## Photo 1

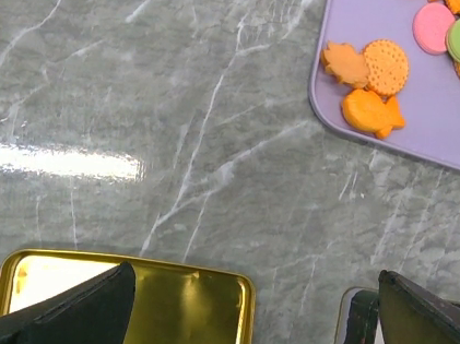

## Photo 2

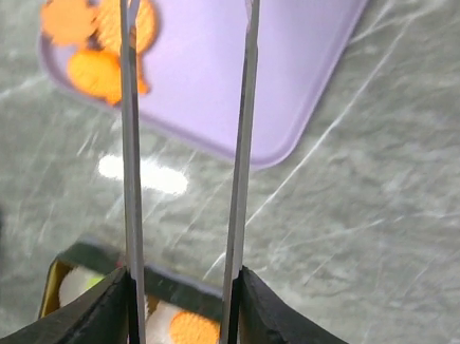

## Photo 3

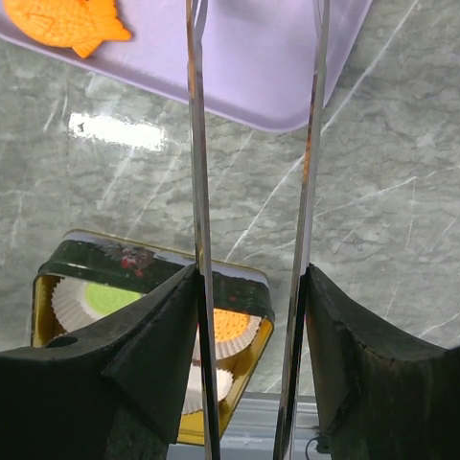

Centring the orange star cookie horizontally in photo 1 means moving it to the left.
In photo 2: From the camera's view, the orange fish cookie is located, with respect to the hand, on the left.
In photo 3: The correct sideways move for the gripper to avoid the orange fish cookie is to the right.
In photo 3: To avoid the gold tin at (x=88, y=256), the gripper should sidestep right.
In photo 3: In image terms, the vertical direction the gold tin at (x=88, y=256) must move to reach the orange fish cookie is up.
